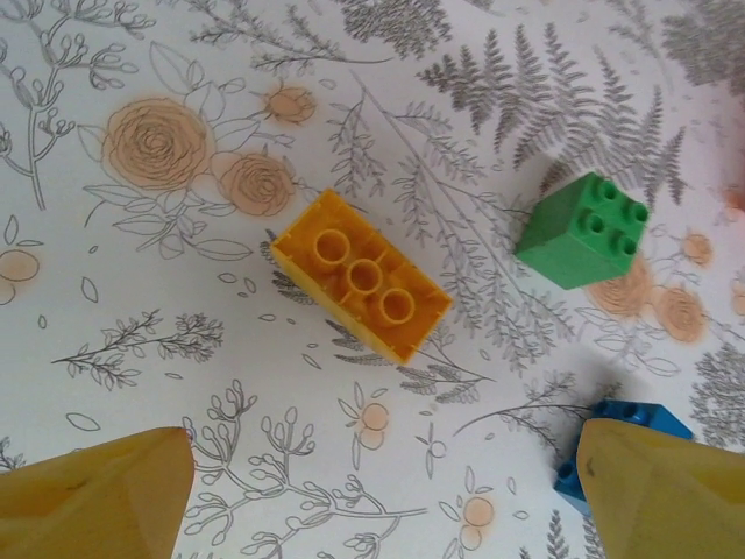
**Rotate the picture 90 degrees clockwise: which edge, top or bottom, is the green block @ (583, 230) now closer to?**
bottom

**If the arm adds an item to the right end of the row formed by the yellow-orange brick @ (363, 276) and the blue block @ (659, 420), which one does it go next to, the blue block @ (659, 420) or the yellow-orange brick @ (363, 276)?**
the blue block

**Panning which way, right or left, would be sensible if you want the blue block @ (659, 420) centred in the shot?**
right

**Suppose wrapping paper unrolled sideways across the frame reached the green block @ (583, 230) first and the yellow-orange brick @ (363, 276) second. Which edge, right or left, did it start at?**
right

